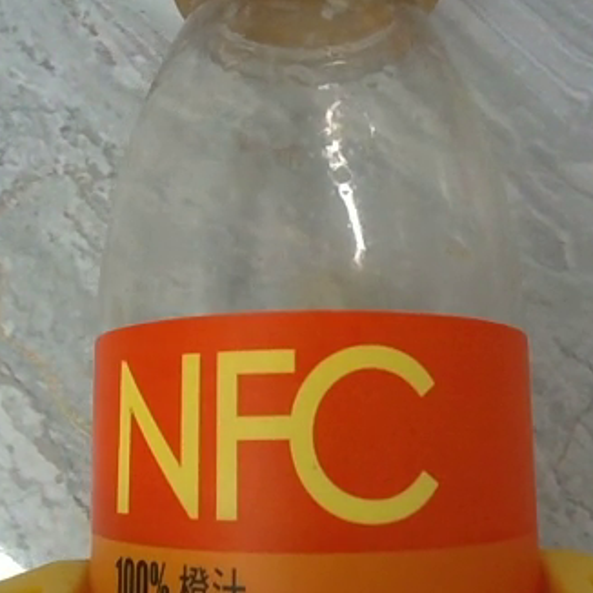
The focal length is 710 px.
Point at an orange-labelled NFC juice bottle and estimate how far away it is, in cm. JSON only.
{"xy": [317, 582], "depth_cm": 7.0}
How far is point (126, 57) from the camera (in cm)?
13.3
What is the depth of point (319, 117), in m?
0.088
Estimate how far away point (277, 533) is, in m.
0.071
